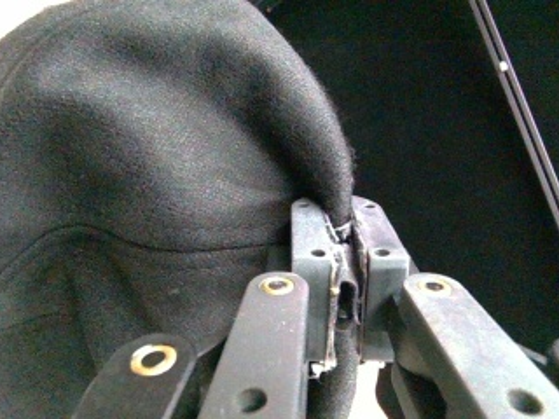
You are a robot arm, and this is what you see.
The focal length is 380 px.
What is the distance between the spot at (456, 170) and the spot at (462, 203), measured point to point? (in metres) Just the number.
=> 0.11
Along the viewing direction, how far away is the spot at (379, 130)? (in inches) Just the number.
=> 53
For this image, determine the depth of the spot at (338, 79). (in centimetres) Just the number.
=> 143
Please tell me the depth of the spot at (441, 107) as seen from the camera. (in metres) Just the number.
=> 1.20
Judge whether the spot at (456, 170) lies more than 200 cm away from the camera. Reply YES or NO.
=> NO
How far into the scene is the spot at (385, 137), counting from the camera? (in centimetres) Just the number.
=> 133
